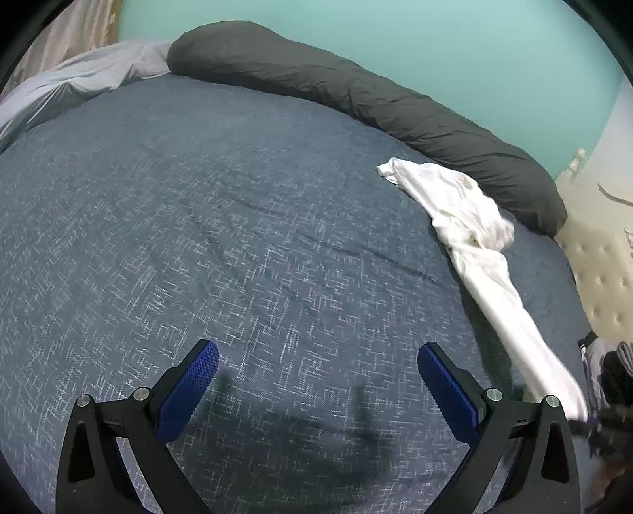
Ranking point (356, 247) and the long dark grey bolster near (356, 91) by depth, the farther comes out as the long dark grey bolster near (356, 91).
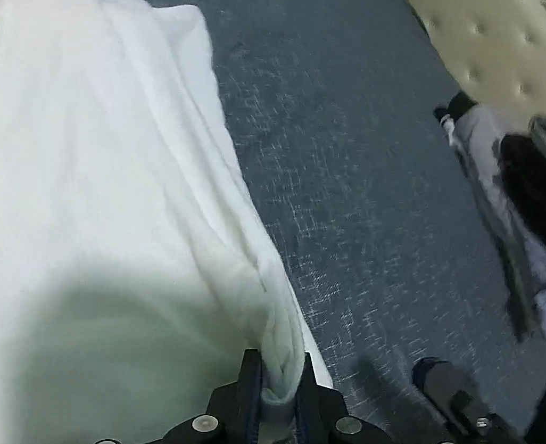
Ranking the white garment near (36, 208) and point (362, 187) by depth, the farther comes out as point (362, 187).
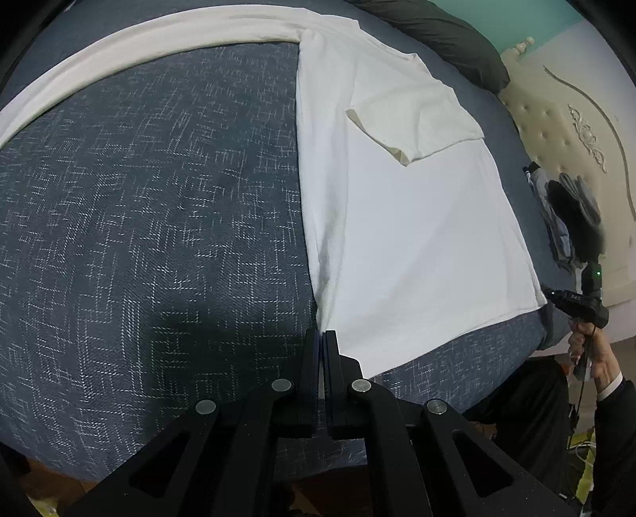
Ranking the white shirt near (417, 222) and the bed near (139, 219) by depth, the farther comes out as the white shirt.
